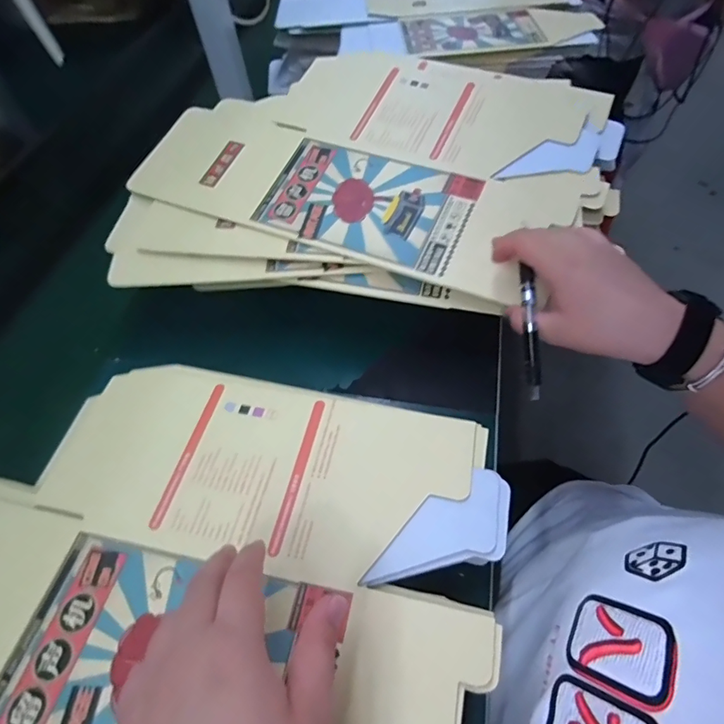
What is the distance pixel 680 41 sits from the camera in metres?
0.967

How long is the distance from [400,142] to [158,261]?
293 millimetres

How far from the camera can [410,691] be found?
282mm

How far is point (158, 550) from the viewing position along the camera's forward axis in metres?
0.338

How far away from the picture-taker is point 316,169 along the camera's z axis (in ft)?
1.655

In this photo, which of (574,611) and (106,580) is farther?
(106,580)

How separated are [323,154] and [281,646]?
0.469 m

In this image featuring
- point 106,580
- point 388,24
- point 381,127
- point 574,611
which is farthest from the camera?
point 388,24

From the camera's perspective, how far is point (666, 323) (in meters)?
0.331

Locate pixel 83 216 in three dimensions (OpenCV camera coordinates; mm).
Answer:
(-576, -300, 943)

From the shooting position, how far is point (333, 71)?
1.890 ft

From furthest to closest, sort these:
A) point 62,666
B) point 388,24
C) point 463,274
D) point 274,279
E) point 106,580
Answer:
1. point 388,24
2. point 274,279
3. point 463,274
4. point 106,580
5. point 62,666

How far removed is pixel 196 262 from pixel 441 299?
25.6 centimetres

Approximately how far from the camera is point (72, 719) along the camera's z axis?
0.280 meters

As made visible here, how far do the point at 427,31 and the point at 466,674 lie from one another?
850 millimetres

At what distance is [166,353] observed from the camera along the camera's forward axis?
0.520 meters

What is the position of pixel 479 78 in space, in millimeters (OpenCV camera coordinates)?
(143, -346, 558)

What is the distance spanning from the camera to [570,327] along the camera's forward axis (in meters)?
0.352

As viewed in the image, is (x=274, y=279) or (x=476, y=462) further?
(x=274, y=279)

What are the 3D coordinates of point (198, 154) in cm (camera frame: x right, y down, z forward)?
(-18.8, -23.8, 52.4)

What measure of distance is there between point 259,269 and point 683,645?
42.7 cm

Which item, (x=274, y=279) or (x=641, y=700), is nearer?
(x=641, y=700)

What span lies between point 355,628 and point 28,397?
494 millimetres
